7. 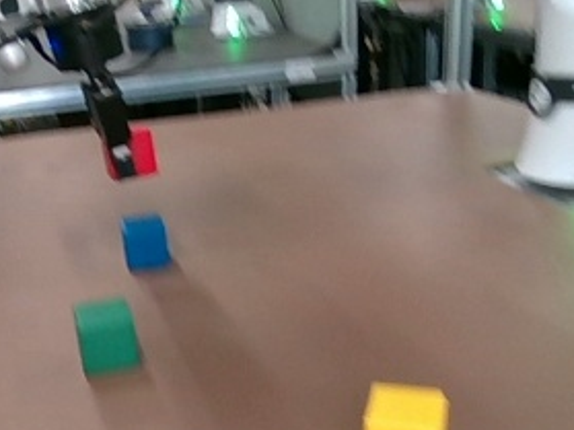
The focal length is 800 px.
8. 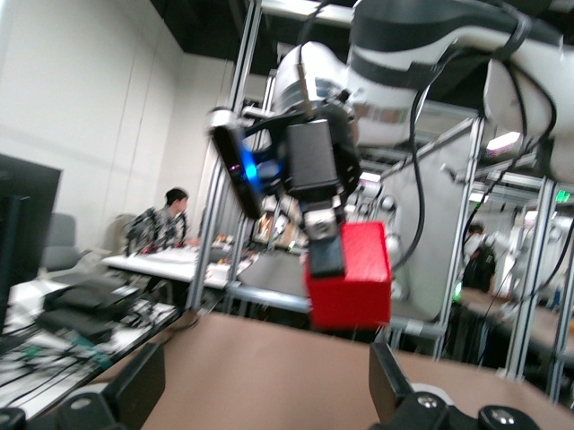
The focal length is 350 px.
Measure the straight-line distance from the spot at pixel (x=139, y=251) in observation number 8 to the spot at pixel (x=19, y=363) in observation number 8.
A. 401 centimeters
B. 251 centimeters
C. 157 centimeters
C. 157 centimeters

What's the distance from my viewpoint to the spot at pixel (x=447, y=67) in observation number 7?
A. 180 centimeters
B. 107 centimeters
A. 180 centimeters

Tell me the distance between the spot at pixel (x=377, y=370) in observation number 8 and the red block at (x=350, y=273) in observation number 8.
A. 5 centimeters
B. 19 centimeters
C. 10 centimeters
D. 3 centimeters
B. 19 centimeters

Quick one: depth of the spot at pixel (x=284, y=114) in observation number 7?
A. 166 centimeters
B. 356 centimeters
A. 166 centimeters

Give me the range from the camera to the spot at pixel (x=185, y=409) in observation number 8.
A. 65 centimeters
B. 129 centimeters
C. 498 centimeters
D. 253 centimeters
A. 65 centimeters

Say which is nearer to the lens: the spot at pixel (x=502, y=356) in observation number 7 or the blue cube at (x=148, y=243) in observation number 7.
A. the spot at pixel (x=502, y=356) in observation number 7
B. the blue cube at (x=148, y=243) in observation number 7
A. the spot at pixel (x=502, y=356) in observation number 7

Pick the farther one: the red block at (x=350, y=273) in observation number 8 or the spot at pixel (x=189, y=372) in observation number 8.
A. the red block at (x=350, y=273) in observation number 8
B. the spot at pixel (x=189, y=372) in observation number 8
B. the spot at pixel (x=189, y=372) in observation number 8

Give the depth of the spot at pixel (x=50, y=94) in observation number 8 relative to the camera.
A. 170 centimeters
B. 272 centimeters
B. 272 centimeters

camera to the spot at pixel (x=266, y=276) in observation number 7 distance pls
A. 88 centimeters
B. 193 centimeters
A. 88 centimeters

